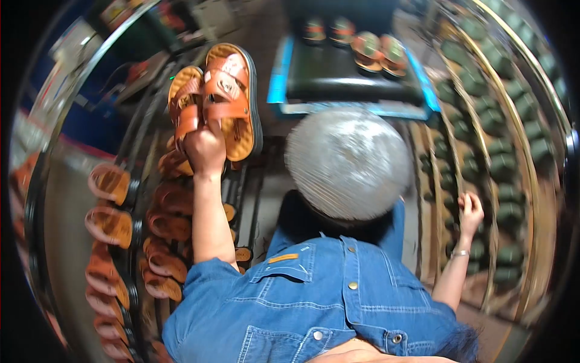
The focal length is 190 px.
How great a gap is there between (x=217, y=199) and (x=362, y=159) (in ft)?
1.251

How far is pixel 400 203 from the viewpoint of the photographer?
607mm

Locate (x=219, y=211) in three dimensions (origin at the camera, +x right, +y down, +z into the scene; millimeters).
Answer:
(-150, 67, 345)

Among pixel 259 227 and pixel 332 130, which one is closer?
pixel 332 130

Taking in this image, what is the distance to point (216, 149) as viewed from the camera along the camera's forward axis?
30.7 centimetres

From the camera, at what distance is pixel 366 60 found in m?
0.553

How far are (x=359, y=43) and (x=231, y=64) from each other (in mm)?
593

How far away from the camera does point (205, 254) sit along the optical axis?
327mm

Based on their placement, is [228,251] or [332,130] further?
[332,130]

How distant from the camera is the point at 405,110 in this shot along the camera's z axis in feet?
1.830

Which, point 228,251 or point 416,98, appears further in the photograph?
point 416,98

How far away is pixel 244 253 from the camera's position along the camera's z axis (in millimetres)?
1004

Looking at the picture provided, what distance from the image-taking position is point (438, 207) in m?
0.734

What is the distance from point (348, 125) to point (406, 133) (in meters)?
1.010

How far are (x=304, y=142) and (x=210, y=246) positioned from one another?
377mm

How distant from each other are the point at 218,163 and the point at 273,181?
0.856m

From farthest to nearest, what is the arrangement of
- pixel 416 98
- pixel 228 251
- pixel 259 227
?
pixel 259 227 → pixel 416 98 → pixel 228 251

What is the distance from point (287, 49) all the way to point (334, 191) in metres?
0.629

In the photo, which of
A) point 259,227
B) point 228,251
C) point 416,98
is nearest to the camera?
point 228,251

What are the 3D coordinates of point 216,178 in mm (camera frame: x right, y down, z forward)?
(-146, 2, 326)

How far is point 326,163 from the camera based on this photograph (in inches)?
20.00

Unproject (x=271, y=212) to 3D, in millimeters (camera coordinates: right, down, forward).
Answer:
(-151, 221, 1171)

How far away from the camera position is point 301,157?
20.60 inches
